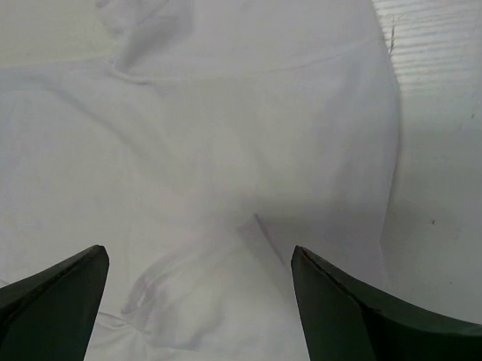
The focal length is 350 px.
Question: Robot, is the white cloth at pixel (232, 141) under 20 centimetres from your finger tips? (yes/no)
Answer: yes

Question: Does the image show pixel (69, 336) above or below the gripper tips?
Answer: below

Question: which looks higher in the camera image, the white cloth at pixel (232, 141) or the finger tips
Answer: the white cloth at pixel (232, 141)

